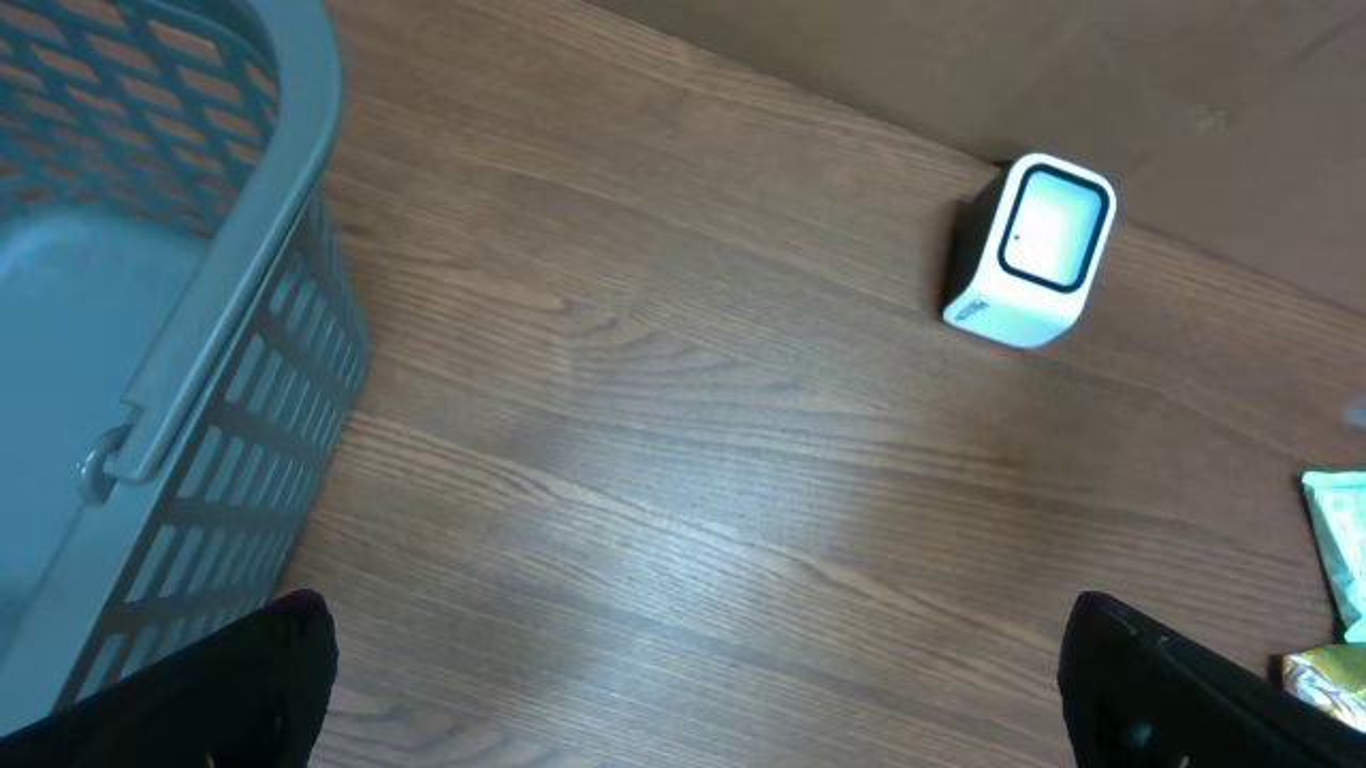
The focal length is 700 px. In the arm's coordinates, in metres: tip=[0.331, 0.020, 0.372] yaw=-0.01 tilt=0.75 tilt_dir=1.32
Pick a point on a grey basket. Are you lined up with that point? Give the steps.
Grey basket: at (182, 331)
Where the gripper would land if lowered straight down: (558, 586)
Gap right in the image: about -0.121 m
Gap up in the image: about 0.072 m
Image right, in the arm's axes = (cos(yaw), sin(yaw)) = (cos(-0.01), sin(-0.01)) = (1.000, -0.010)
Image up, in the arm's axes = (-sin(yaw), cos(yaw)) = (0.010, 1.000)
Move = gap right * image right + gap up * image up = -0.121 * (1.000, -0.010) + 0.072 * (0.010, 1.000) = (-0.120, 0.073) m
Target = tip + move = (0.331, 0.020) + (-0.120, 0.073) = (0.211, 0.093) m
Distance to move = sqrt((-0.120)^2 + 0.073^2) = 0.140 m
Lined up (within 0.02 m)? 0.140 >= 0.02, so no
